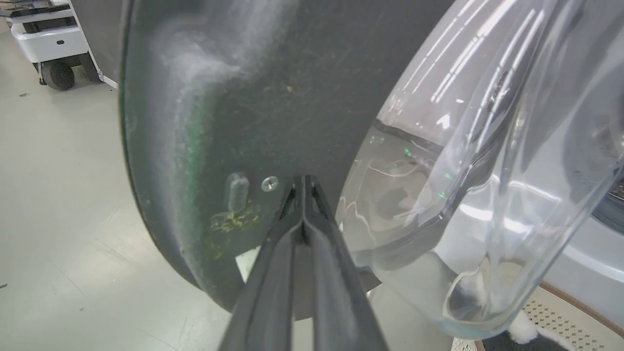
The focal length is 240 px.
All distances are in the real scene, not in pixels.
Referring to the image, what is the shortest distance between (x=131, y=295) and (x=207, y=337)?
0.734 ft

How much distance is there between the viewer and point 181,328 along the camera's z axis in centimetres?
51.7

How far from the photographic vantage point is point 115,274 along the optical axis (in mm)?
583

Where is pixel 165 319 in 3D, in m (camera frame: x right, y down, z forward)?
(-0.329, 0.342, 0.530)

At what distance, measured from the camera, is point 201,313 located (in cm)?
54.2

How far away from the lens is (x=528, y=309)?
476 millimetres

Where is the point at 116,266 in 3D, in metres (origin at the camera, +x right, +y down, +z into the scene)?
(-0.492, 0.247, 0.587)

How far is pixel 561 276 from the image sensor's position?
0.420 metres

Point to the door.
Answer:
[220,97]

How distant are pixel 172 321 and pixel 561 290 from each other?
2.670 ft

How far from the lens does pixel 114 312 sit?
53.1cm

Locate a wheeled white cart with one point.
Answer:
(48, 44)

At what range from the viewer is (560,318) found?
1.427 ft

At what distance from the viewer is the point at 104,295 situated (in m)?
0.548
